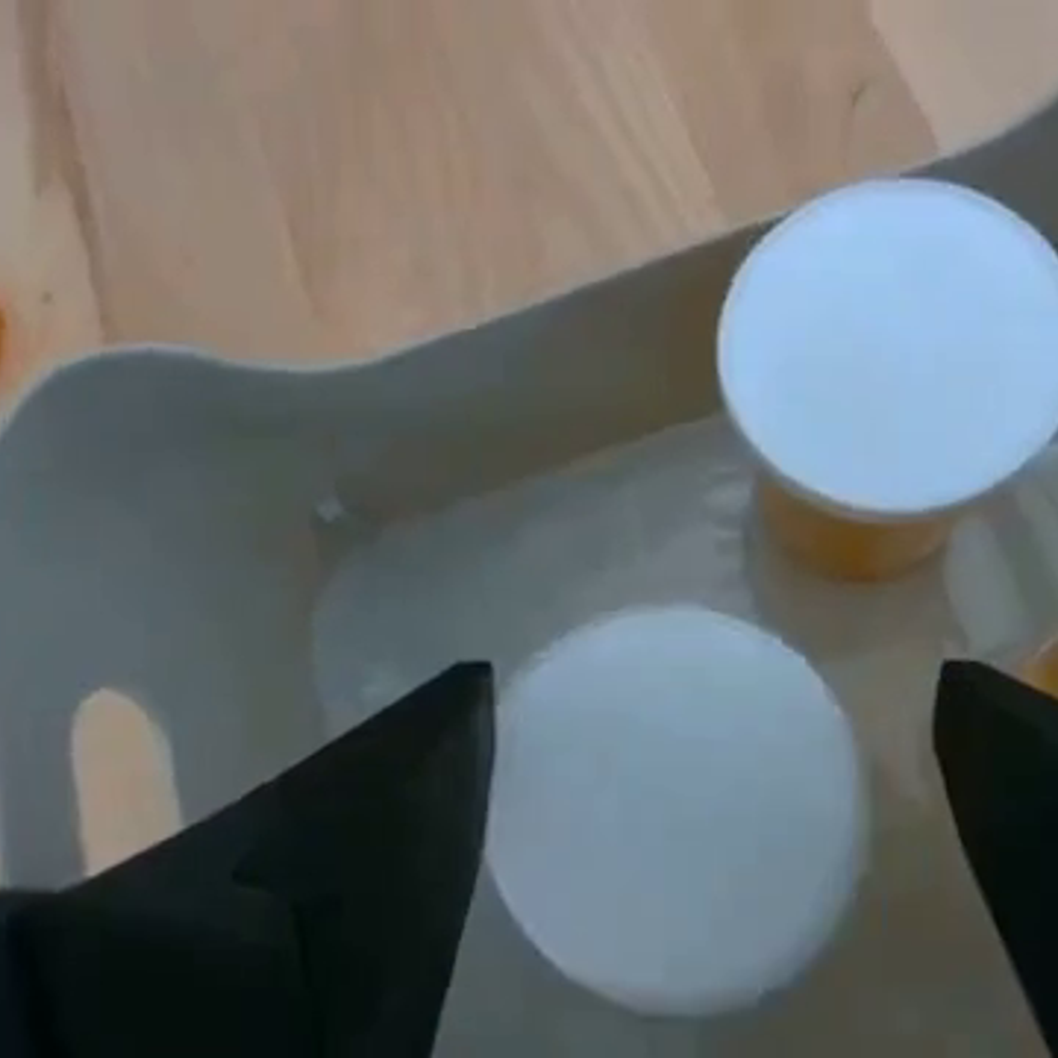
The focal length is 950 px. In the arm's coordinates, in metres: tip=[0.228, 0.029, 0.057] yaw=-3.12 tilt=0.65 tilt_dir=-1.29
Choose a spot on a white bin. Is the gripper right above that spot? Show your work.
White bin: pixel (119, 504)
Going straight down, the gripper lands at: (712, 695)
Offset right in the picture ~ -0.085 m
Offset up in the picture ~ 0.028 m
Picture right, in the arm's axes = (cos(yaw), sin(yaw)) = (cos(-3.12), sin(-3.12)) = (-1.000, -0.022)
Picture up, in the arm's axes = (-sin(yaw), cos(yaw)) = (0.022, -1.000)
Move = offset right * picture right + offset up * picture up = -0.085 * (-1.000, -0.022) + 0.028 * (0.022, -1.000) = (0.086, -0.026) m
Target = tip + move = (0.228, 0.029) + (0.086, -0.026) = (0.314, 0.003) m
Distance to move = sqrt(0.086**2 + (-0.026)**2) = 0.090 m
Lined up (within 0.02 m)? 0.090 >= 0.02, so no
